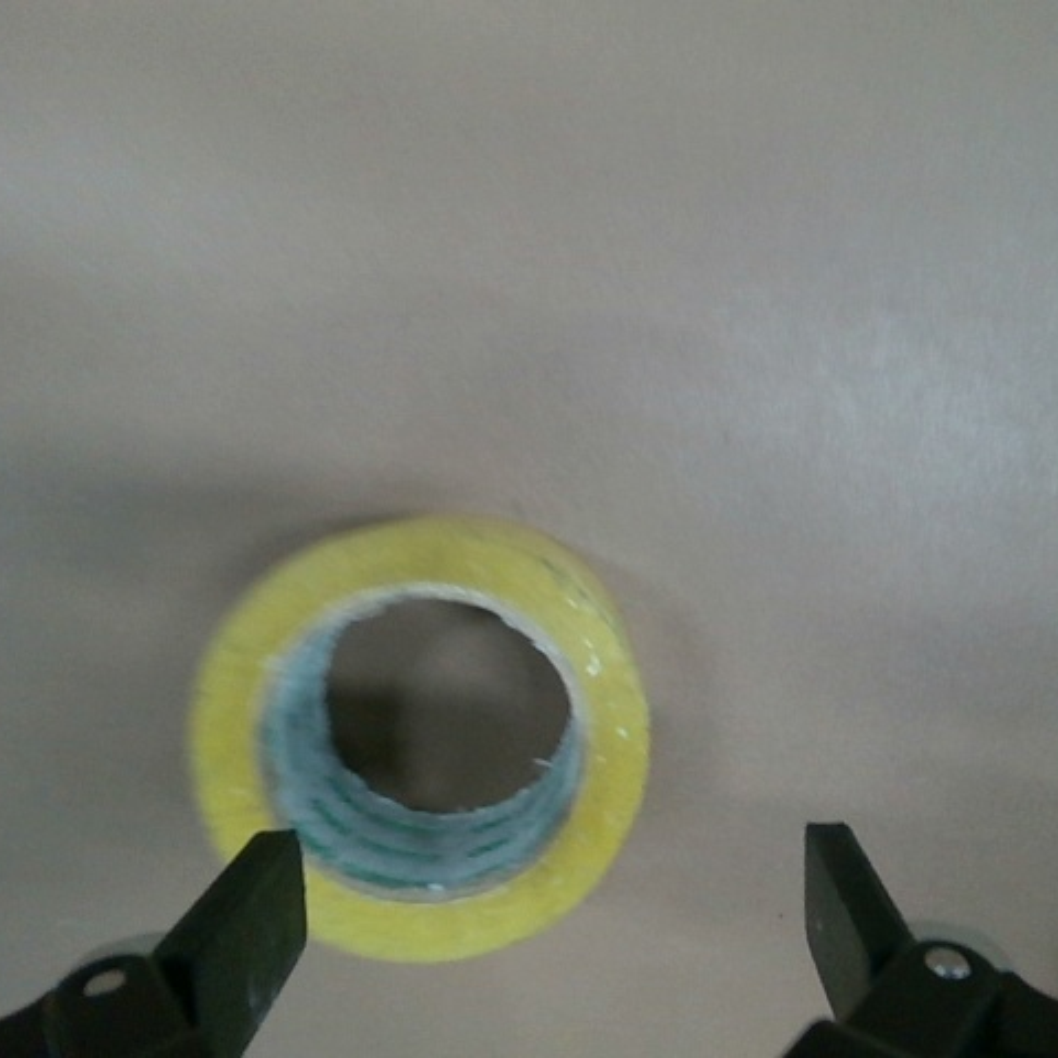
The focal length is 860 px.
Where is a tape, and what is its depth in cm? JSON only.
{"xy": [408, 887], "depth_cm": 21.7}
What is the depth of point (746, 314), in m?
0.237
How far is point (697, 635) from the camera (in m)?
0.245
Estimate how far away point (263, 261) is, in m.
0.229
